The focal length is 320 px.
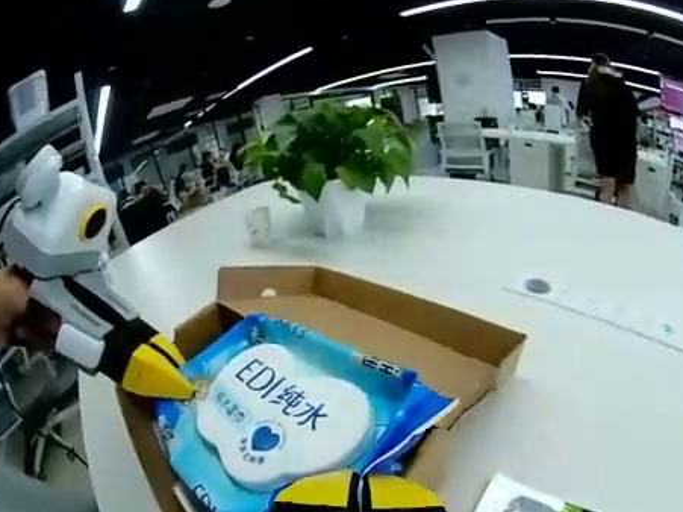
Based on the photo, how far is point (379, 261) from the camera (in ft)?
1.849

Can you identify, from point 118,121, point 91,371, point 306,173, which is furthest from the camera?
point 118,121

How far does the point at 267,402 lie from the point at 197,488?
6.0 cm

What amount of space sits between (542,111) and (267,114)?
504.8 cm

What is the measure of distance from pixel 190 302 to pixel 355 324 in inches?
15.77

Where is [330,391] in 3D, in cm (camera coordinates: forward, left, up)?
(14.4, 0.5, -6.5)

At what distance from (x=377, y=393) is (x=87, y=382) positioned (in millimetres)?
568

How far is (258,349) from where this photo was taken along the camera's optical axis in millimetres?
193

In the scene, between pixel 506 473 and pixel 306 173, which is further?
pixel 306 173

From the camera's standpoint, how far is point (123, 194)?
491.0cm

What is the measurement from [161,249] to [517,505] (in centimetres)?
125.5

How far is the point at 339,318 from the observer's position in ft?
1.178

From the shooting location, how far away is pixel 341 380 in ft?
0.486

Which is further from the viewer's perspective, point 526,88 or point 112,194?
point 526,88

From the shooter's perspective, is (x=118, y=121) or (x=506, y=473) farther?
(x=118, y=121)

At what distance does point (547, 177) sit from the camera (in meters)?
2.489

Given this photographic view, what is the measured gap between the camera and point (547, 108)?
13.331 ft

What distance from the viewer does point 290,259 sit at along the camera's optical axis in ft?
2.138

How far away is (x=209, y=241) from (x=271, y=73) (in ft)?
19.790

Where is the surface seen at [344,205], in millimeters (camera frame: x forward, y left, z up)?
(693, -6, 111)

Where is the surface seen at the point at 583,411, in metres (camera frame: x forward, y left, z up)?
(0.206, -0.225, -0.130)

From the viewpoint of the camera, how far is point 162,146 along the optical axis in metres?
5.352

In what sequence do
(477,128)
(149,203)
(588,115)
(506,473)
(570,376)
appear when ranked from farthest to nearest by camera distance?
(477,128) > (149,203) > (588,115) > (570,376) > (506,473)
